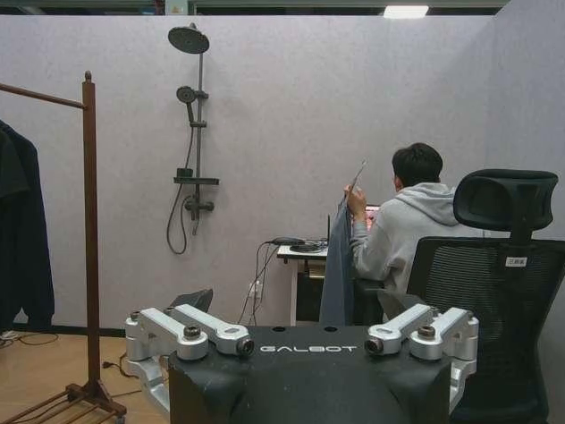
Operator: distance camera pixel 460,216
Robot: about 1.02 m
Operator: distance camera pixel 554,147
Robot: about 1.62 m
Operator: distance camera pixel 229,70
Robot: about 2.32 m
